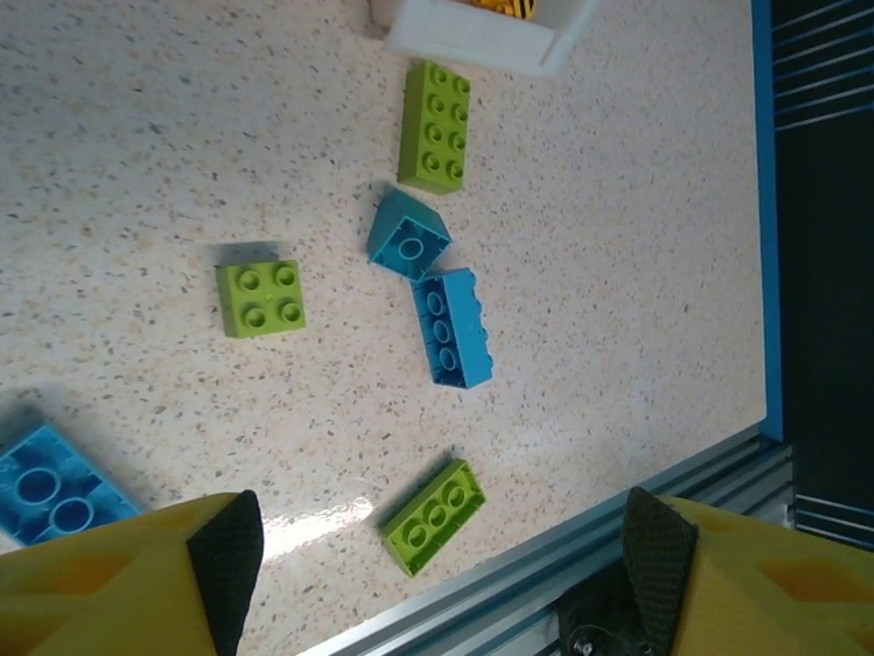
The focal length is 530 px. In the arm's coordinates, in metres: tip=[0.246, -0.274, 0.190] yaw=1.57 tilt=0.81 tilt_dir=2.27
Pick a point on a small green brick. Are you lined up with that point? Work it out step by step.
Small green brick: at (262, 299)
Where the gripper would land if lowered straight down: (195, 407)
Error right in the image ≈ 0.023 m
Error up in the image ≈ 0.047 m
Image right, in the arm's axes = (cos(yaw), sin(yaw)) = (cos(1.57), sin(1.57)) = (0.001, 1.000)
Image up, in the arm's axes = (-sin(yaw), cos(yaw)) = (-1.000, 0.001)
Move = error right · image right + error up · image up = 0.023 · (0.001, 1.000) + 0.047 · (-1.000, 0.001) = (-0.047, 0.023) m
Goal = tip + move = (0.246, -0.274) + (-0.047, 0.023) = (0.199, -0.251) m
Distance to move = √((-0.047)² + 0.023²) = 0.052 m
Lined up (within 0.02 m)? 0.052 ≥ 0.02, so no
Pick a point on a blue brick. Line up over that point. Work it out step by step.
Blue brick: at (447, 306)
Where the gripper would land if lowered straight down: (195, 407)
Error right in the image ≈ 0.121 m
Error up in the image ≈ 0.047 m
Image right, in the arm's axes = (cos(yaw), sin(yaw)) = (cos(1.57), sin(1.57)) = (0.001, 1.000)
Image up, in the arm's axes = (-sin(yaw), cos(yaw)) = (-1.000, 0.001)
Move = error right · image right + error up · image up = 0.121 · (0.001, 1.000) + 0.047 · (-1.000, 0.001) = (-0.047, 0.121) m
Goal = tip + move = (0.246, -0.274) + (-0.047, 0.121) = (0.199, -0.153) m
Distance to move = √((-0.047)² + 0.121²) = 0.130 m
Already lined up (within 0.02 m)? 0.130 ≥ 0.02, so no
